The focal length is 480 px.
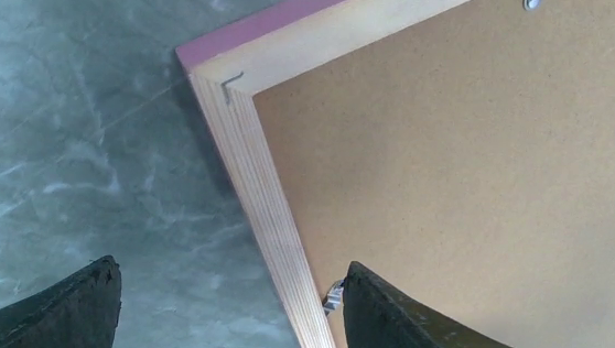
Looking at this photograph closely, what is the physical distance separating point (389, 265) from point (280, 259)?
0.06 m

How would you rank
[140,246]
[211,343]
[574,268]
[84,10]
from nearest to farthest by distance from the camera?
1. [84,10]
2. [140,246]
3. [211,343]
4. [574,268]

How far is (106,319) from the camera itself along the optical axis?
0.12m

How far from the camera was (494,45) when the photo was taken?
0.18 m

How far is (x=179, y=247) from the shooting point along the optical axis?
18.1 cm

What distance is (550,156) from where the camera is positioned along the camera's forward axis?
0.23 m

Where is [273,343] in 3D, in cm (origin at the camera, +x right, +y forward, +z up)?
(-1.7, 23.5, -8.6)

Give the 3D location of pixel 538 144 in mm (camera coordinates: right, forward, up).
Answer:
(98, 218, 12)

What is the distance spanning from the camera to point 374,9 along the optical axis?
0.14m

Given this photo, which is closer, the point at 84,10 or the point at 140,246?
the point at 84,10

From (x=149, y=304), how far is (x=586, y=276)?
26.1 cm

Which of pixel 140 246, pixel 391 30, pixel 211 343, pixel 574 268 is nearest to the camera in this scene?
pixel 391 30

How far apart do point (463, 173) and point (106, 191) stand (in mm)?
143

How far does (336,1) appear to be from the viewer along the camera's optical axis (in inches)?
5.92

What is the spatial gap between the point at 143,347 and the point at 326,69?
0.469 feet

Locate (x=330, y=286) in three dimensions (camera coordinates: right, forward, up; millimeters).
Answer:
(10, 212, -51)

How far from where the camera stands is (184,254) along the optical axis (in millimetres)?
184

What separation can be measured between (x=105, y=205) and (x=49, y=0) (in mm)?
67

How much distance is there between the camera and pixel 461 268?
24.5 cm

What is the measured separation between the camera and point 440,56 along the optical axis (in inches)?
6.79

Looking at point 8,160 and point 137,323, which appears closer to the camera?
point 8,160

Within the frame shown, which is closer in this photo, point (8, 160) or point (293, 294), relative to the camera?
point (8, 160)

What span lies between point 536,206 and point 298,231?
12.8cm
